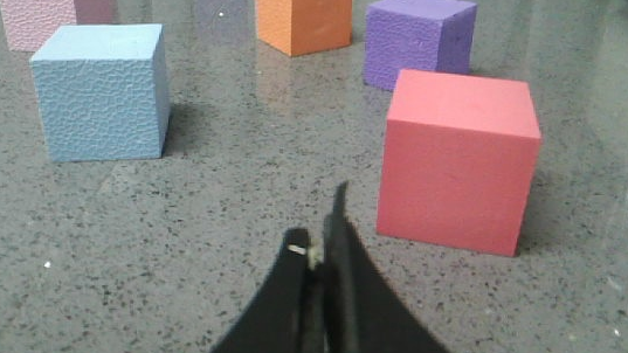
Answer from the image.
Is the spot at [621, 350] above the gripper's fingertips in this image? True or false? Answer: false
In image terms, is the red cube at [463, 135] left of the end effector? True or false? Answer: false
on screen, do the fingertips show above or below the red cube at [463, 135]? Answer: below
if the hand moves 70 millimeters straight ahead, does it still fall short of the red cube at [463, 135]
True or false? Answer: true
